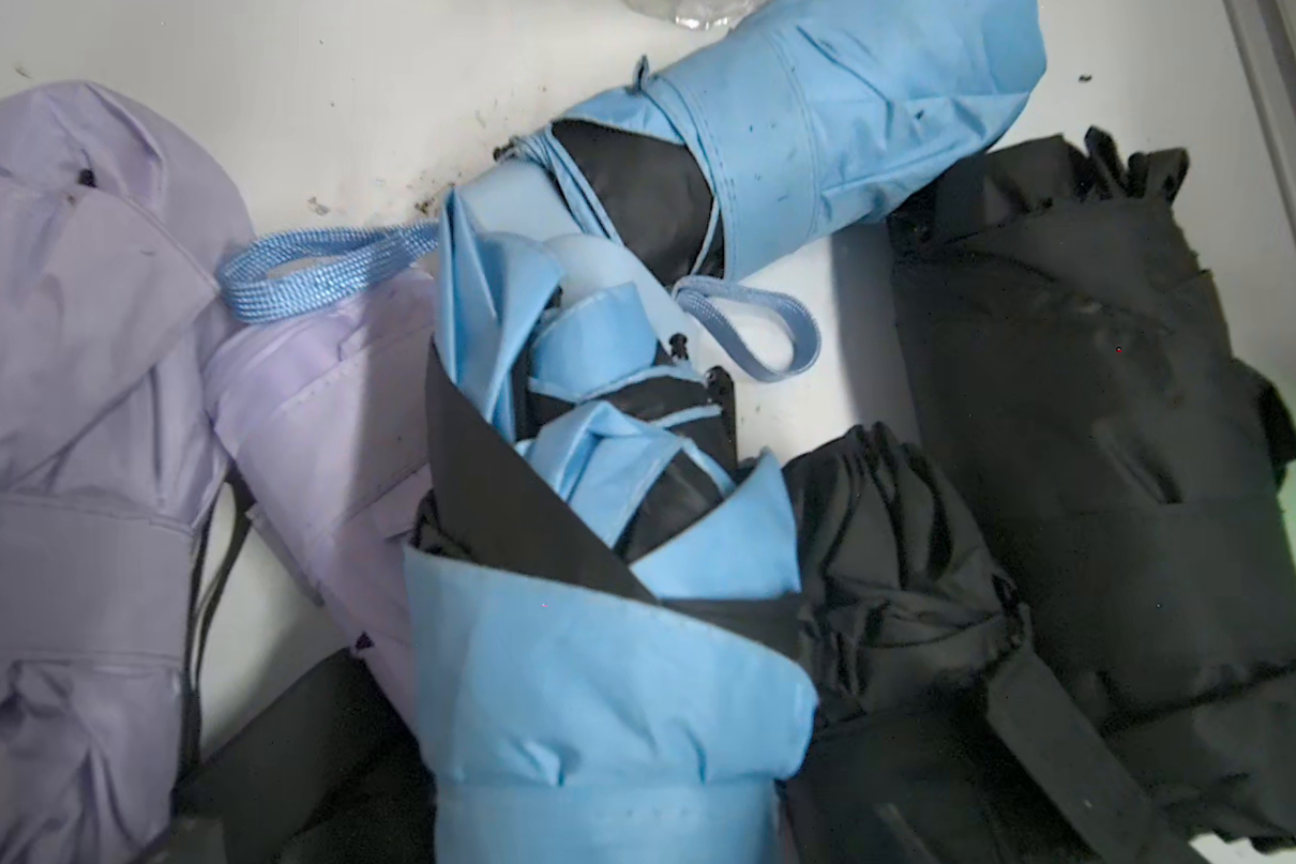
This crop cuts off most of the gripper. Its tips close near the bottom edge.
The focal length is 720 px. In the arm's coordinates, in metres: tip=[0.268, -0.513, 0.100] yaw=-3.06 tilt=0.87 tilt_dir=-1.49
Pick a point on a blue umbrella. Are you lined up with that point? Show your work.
Blue umbrella: pixel (596, 755)
Where the gripper would land, going straight down: (544, 843)
Offset right in the image ≈ 0.007 m
Offset up in the image ≈ 0.010 m
Image right, in the arm's axes = (cos(yaw), sin(yaw)) = (cos(-3.06), sin(-3.06)) = (-0.997, -0.082)
Image up, in the arm's axes = (-sin(yaw), cos(yaw)) = (0.082, -0.997)
Move = offset right × image right + offset up × image up = 0.007 × (-0.997, -0.082) + 0.010 × (0.082, -0.997) = (-0.006, -0.011) m
Goal = tip + move = (0.268, -0.513) + (-0.006, -0.011) = (0.262, -0.524) m
Distance to move = √((-0.006)² + (-0.011)²) = 0.013 m
Lined up (within 0.02 m)? 0.013 < 0.02, so yes
